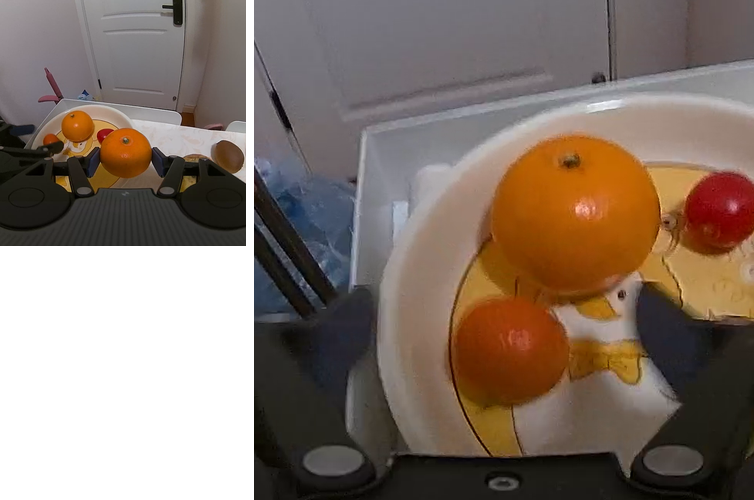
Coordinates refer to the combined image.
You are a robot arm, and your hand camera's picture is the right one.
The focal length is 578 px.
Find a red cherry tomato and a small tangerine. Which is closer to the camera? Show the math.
Red cherry tomato: at (722, 213), depth ≈ 20.7 cm
Small tangerine: at (510, 349), depth ≈ 16.5 cm
Comparison: 16.5 < 20.7
Closer: small tangerine
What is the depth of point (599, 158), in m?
0.20
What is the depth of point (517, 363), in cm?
16.5
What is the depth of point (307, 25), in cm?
111.2
